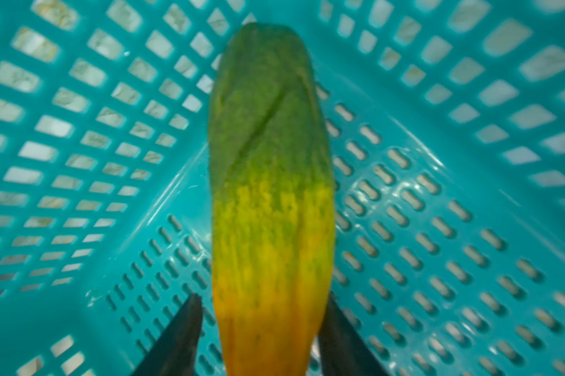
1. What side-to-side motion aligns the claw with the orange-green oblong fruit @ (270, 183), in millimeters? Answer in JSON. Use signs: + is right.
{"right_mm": 5}
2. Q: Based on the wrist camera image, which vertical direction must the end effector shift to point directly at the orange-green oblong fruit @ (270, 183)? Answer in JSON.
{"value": "up"}
